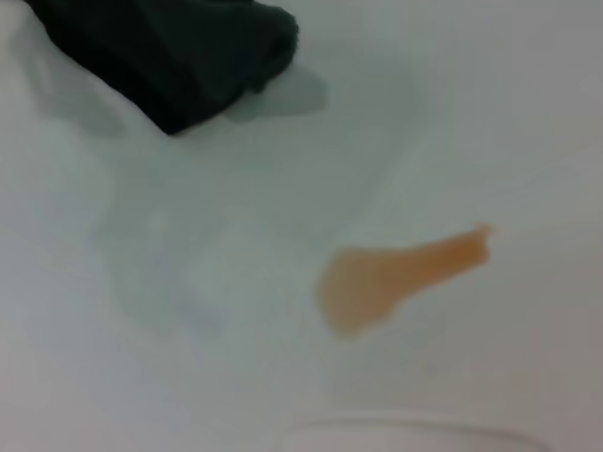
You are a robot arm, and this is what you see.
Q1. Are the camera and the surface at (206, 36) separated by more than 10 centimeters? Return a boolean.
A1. true

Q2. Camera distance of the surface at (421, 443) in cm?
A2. 26.5 centimeters

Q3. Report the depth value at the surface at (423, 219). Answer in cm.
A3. 30.4 centimeters

